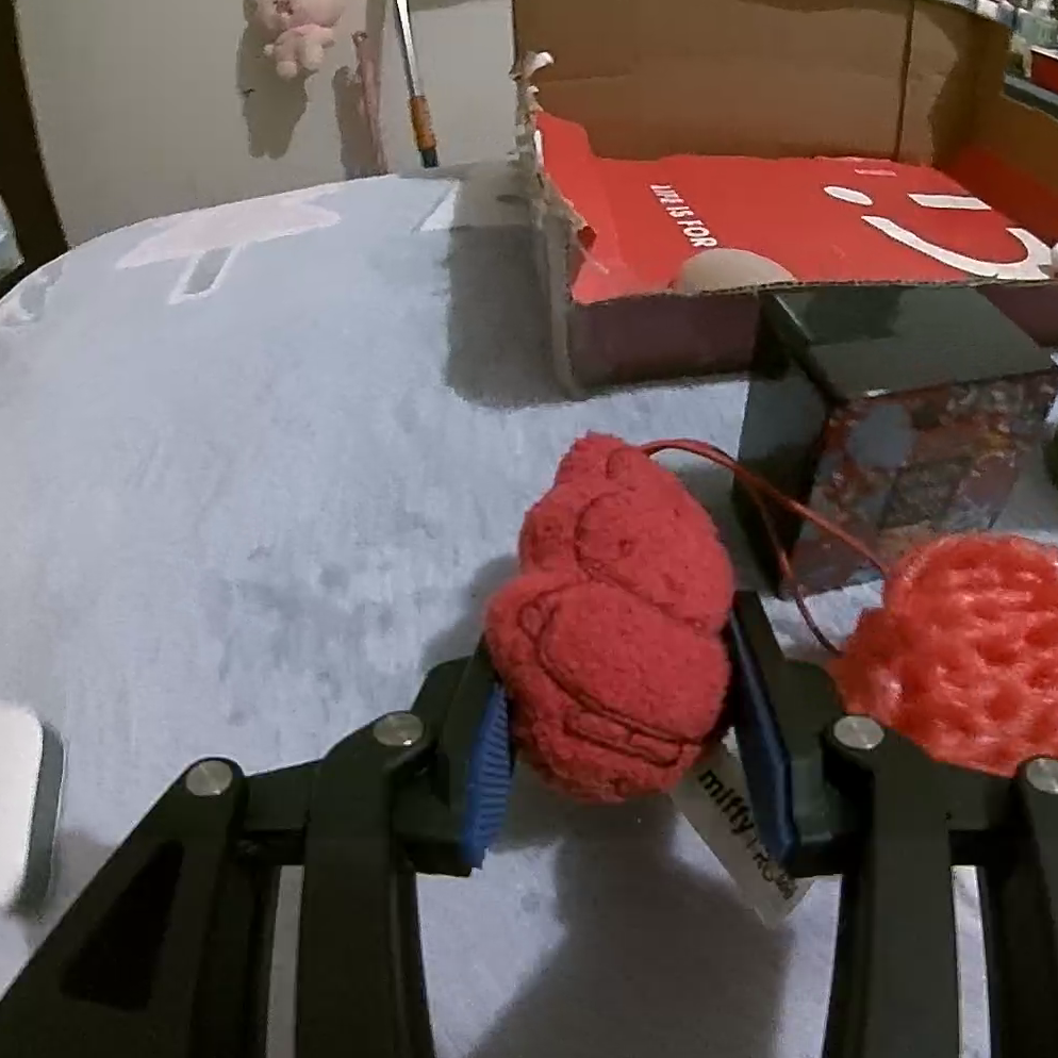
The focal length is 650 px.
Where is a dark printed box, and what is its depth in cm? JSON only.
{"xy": [903, 440], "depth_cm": 13.1}
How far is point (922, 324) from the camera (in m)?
0.142
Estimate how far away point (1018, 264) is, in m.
0.319
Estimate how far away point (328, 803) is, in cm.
6.1
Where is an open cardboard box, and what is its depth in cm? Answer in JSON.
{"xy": [732, 35], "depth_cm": 37.1}
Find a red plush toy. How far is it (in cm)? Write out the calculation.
Pixel: (615, 632)
Edge pixels: (506, 579), (729, 673)
Span in the image = √((729 − 506)² + (673 − 579)²) = 242 px
Real span ≈ 3.7 cm
Distance from the camera = focal length × real span / span in the image = 650 × 3.7 / 242 = 9.9 cm
